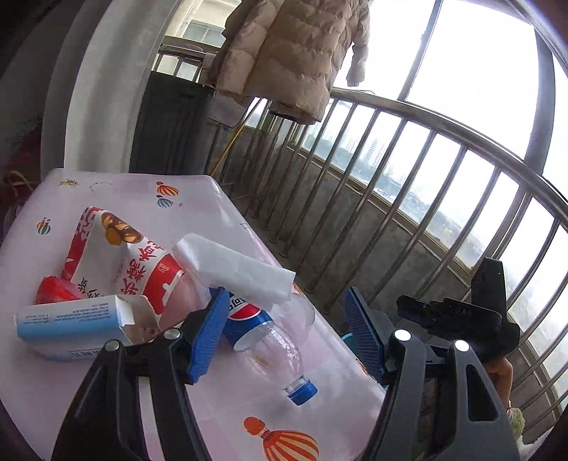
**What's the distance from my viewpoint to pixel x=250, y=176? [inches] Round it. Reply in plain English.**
Pixel x=250, y=176 sits 69 in from the camera.

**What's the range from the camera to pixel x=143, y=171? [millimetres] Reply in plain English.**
The distance between the lens and pixel x=143, y=171 is 859 mm.

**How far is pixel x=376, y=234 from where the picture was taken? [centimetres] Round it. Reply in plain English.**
The distance between the lens and pixel x=376, y=234 is 94 cm.

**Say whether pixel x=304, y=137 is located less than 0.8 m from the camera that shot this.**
no

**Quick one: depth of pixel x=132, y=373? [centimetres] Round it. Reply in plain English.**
Pixel x=132, y=373 has a depth from the camera of 6 cm.

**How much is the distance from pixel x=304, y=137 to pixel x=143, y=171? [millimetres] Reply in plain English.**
The straight-line distance between pixel x=304, y=137 and pixel x=143, y=171 is 963 mm.

